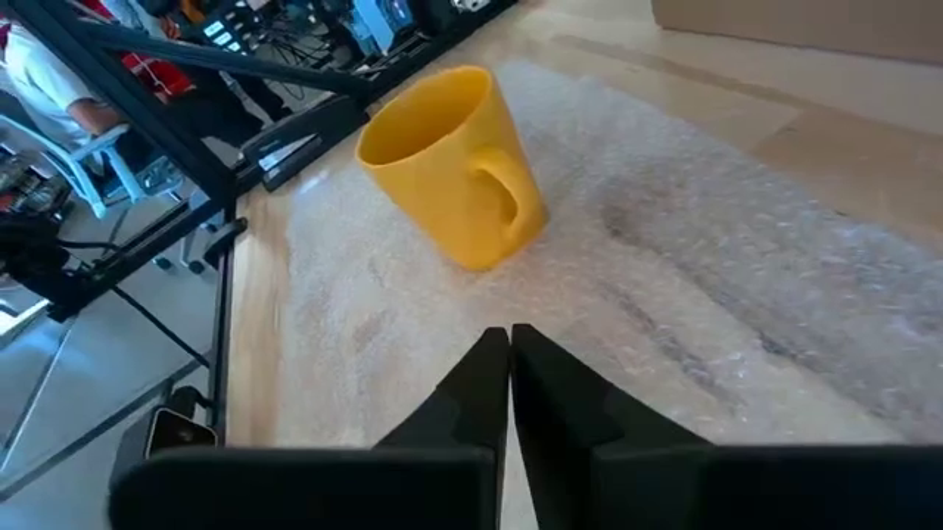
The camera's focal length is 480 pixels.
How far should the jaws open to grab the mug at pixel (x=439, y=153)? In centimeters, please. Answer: That'd be about 7.5 centimeters.
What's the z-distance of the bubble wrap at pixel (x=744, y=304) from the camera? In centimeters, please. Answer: 20.9 centimeters, roughly.
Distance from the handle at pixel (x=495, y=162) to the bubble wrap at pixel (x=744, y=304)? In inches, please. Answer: They're about 5.3 inches apart.
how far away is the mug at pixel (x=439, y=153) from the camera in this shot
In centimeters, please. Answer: Estimated at 23.8 centimeters.
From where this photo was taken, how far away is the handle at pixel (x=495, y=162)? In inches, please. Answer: I'd estimate 9.8 inches.
